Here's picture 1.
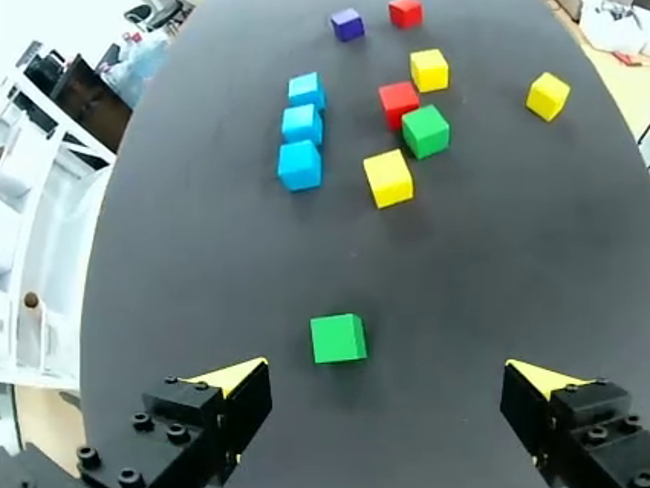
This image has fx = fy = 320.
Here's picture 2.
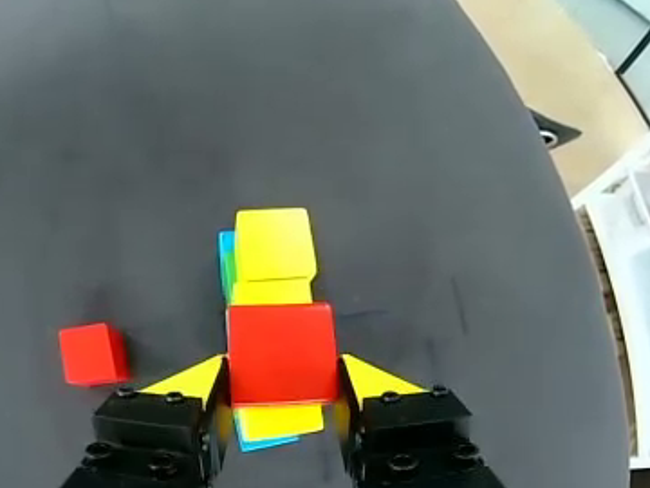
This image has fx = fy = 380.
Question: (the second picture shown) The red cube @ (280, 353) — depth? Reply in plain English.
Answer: Around 111 mm.

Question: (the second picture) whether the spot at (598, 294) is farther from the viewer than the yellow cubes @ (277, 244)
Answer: yes

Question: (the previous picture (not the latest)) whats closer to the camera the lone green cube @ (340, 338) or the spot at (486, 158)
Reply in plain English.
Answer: The lone green cube @ (340, 338), it seems.

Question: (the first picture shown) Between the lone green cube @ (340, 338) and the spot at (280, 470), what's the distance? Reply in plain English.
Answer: They're about 132 mm apart.

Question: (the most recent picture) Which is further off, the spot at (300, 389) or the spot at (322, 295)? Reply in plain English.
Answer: The spot at (322, 295).

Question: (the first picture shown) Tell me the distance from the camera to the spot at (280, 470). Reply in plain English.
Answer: The camera is 217 mm from the spot at (280, 470).

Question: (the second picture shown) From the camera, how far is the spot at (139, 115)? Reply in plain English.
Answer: Close to 264 mm.

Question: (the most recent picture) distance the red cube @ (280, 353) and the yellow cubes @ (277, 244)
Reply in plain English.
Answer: Just about 53 mm.

